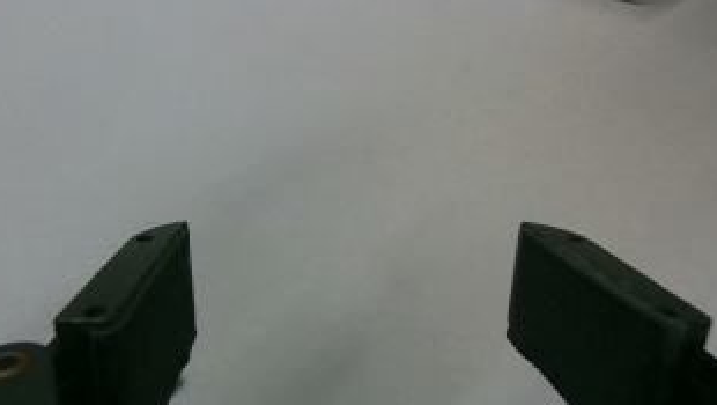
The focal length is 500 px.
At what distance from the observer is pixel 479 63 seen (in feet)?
0.72

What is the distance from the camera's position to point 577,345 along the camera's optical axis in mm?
83

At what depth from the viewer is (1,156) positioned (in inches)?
7.14

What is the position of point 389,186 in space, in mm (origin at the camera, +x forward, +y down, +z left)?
(183, -6, -11)

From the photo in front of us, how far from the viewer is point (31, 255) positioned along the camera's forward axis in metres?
0.16

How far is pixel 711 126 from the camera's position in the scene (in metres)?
0.21

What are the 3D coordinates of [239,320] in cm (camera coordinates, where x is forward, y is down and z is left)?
(15.4, 3.7, 3.8)

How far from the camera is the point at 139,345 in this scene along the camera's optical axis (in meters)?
0.07

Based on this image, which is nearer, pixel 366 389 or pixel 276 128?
pixel 366 389

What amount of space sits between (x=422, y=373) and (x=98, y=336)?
106 mm

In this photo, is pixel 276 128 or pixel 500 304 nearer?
pixel 500 304

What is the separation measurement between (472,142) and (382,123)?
0.04 metres

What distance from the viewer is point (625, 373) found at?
74 millimetres

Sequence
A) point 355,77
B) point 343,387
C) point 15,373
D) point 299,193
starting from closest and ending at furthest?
1. point 15,373
2. point 343,387
3. point 299,193
4. point 355,77

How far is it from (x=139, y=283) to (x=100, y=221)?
111 mm

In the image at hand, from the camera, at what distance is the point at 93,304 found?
0.07m

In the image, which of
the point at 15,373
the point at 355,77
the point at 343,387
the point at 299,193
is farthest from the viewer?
the point at 355,77

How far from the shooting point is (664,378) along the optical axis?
0.07 meters

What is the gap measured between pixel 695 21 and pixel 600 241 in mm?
132

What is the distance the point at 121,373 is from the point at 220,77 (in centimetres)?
16.4

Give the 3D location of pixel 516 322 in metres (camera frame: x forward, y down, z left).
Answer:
(0.099, 0.023, -0.030)

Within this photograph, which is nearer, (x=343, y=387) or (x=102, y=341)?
(x=102, y=341)
